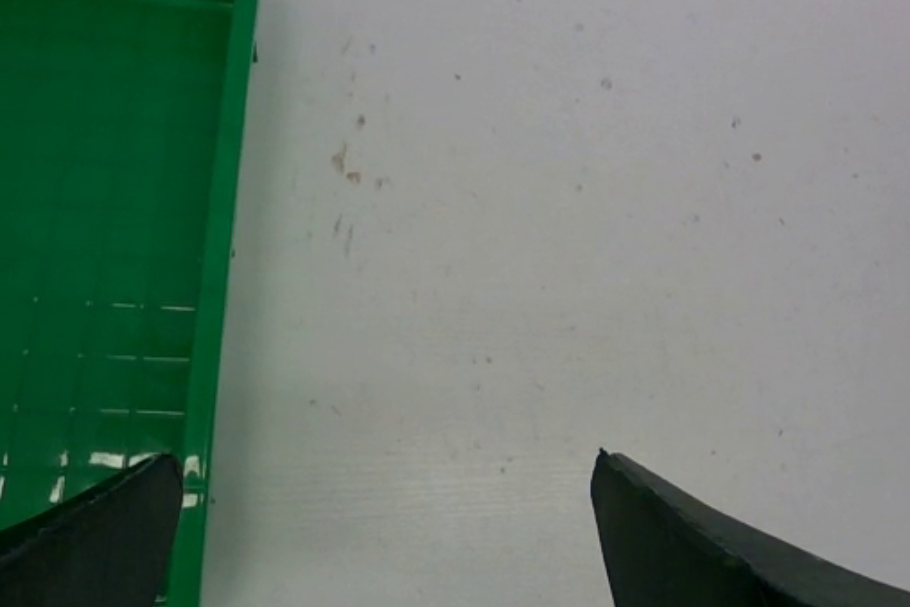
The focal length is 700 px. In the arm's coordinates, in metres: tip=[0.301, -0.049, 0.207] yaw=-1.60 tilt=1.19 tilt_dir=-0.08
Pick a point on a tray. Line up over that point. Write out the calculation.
Tray: at (51, 63)
Going straight down, the gripper lands at: (355, 538)
Error right in the picture: about -0.178 m
Error up in the picture: about 0.251 m
Picture right, in the arm's axes = (cos(yaw), sin(yaw)) = (cos(-1.60), sin(-1.60)) = (-0.029, -1.000)
Picture up, in the arm's axes = (-sin(yaw), cos(yaw)) = (1.000, -0.029)
Move = error right * picture right + error up * picture up = -0.178 * (-0.029, -1.000) + 0.251 * (1.000, -0.029) = (0.256, 0.171) m
New position = tip + move = (0.301, -0.049) + (0.256, 0.171) = (0.557, 0.122) m
Distance to move = sqrt(0.256^2 + 0.171^2) = 0.308 m
Lined up before the move (within 0.02 m)? 0.308 >= 0.02, so no
